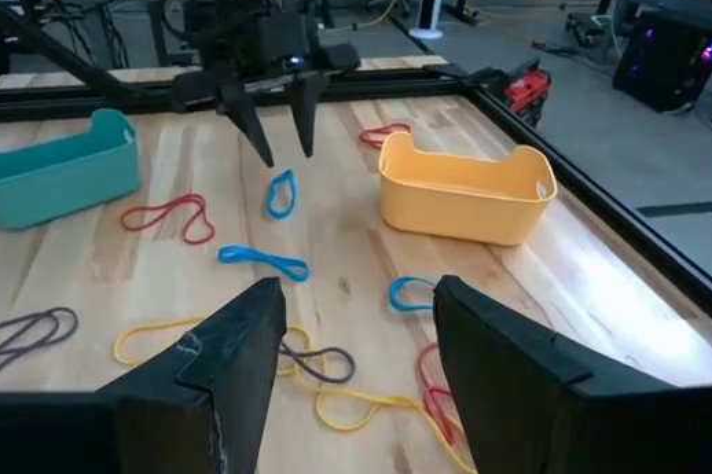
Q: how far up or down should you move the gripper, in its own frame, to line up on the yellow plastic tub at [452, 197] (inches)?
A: down 2.3 inches
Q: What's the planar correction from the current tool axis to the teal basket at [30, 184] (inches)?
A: left 10.6 inches; down 2.0 inches
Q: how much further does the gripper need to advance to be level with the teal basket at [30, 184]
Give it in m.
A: approximately 0.282 metres
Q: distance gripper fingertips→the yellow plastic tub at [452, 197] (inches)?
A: approximately 11.4 inches
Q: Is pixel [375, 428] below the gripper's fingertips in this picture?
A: yes
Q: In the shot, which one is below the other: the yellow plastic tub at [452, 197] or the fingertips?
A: the fingertips
